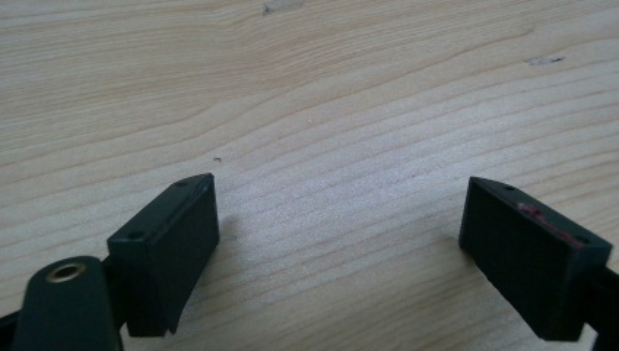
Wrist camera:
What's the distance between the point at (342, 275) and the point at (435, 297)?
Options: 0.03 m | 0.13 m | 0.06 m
0.03 m
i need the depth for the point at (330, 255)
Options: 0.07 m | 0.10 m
0.10 m
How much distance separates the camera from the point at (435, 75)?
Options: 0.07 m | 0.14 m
0.14 m
